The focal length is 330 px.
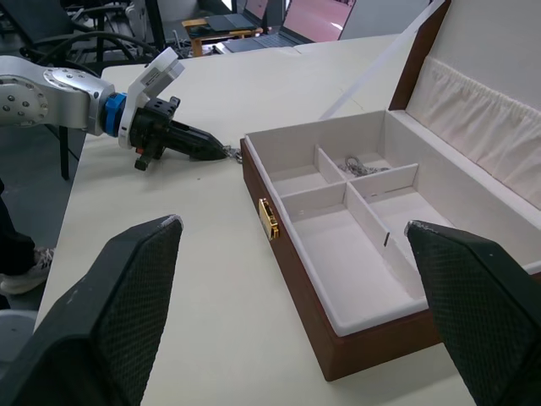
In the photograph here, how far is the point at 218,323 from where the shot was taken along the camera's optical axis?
23.5 cm

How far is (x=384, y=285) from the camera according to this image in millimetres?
250

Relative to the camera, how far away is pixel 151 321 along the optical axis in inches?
3.02

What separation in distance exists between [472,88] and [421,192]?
0.10m

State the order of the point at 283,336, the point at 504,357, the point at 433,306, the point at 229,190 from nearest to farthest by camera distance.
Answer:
the point at 504,357
the point at 433,306
the point at 283,336
the point at 229,190

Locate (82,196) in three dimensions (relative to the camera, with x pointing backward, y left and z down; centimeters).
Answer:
(-34.6, 19.6, -0.7)

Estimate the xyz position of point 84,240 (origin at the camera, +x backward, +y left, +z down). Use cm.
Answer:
(-29.9, 16.8, 3.4)

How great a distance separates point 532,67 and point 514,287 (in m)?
0.27

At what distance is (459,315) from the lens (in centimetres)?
7.7

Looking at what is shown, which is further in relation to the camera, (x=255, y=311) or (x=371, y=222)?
(x=371, y=222)

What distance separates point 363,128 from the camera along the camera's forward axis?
36.0 cm

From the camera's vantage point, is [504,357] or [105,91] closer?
[504,357]

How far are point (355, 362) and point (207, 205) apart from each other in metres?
0.20

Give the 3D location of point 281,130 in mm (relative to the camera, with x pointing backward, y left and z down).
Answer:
(-333, -12, -73)

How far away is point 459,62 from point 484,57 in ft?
0.08

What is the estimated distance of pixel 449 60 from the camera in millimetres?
313

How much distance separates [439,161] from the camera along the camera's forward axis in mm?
300

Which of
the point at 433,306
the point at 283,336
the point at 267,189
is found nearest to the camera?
the point at 433,306

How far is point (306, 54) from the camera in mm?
677

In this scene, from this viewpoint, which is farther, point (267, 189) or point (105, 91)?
point (105, 91)

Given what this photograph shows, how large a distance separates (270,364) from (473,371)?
161 millimetres

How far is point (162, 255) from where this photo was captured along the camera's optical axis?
0.08 meters
